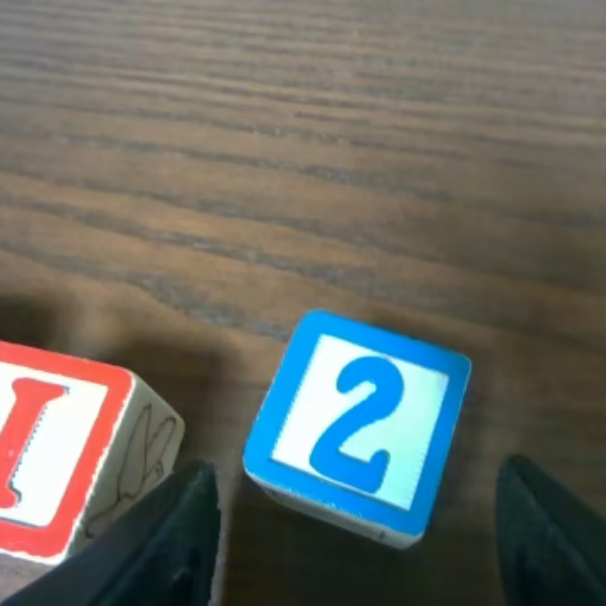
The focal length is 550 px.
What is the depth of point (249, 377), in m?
0.12
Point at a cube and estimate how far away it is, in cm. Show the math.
Pixel: (349, 440)
Edge pixels: (264, 399), (445, 456)
Span in the image = √((445 − 264)² + (456 − 399)²) = 190 px
Actual span ≈ 3.0 cm
Distance = focal length × actual span ÷ span in the image = 550 × 3.0 ÷ 190 = 8.7 cm
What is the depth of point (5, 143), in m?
0.15
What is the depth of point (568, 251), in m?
0.14
